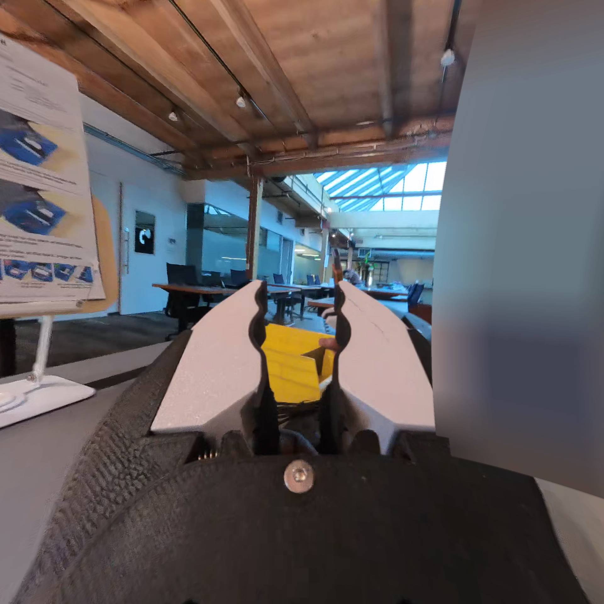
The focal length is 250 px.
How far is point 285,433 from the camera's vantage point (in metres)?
0.330

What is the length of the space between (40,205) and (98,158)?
202.86 inches

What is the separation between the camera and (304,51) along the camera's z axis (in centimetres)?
282.5

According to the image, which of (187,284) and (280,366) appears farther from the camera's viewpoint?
(187,284)

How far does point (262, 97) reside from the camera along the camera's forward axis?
361.2 centimetres

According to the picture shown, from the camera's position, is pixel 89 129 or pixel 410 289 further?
pixel 89 129

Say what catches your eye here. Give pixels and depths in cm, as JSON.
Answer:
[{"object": "yellow box", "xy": [294, 363], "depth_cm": 44.0}]

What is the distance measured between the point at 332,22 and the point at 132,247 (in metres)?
4.499

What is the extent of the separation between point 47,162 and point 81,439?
1.497 feet

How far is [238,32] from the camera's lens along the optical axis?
7.773ft

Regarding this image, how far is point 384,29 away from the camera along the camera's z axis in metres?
2.319

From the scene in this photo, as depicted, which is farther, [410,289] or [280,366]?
[410,289]

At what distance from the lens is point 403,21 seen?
2.407 meters

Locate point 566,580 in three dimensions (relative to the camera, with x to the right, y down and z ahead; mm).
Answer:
(42, 45, 41)

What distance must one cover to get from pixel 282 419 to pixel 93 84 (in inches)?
202.80

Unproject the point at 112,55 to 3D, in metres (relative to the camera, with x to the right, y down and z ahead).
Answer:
(-2.308, -2.992, 3.080)

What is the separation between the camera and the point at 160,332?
11.937 ft

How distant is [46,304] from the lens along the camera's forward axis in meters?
0.402
